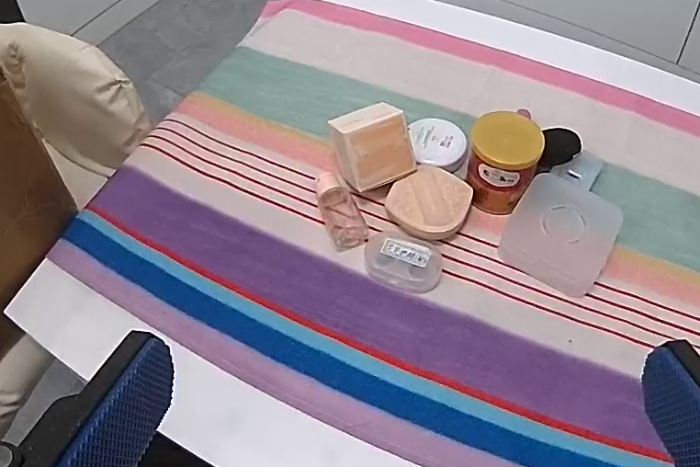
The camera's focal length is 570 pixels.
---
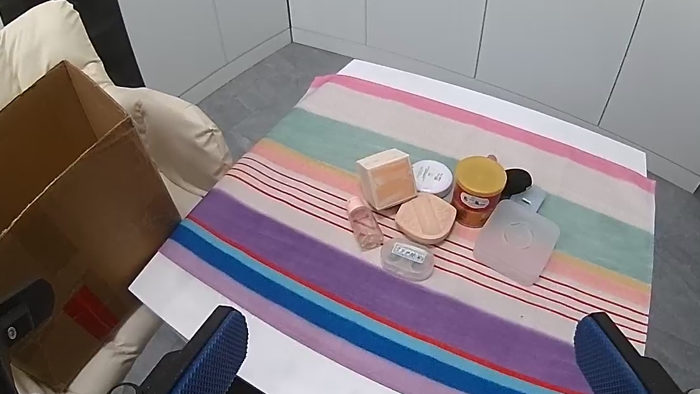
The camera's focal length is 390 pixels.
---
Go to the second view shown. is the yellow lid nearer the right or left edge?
Right
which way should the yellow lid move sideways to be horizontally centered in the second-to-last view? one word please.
Left
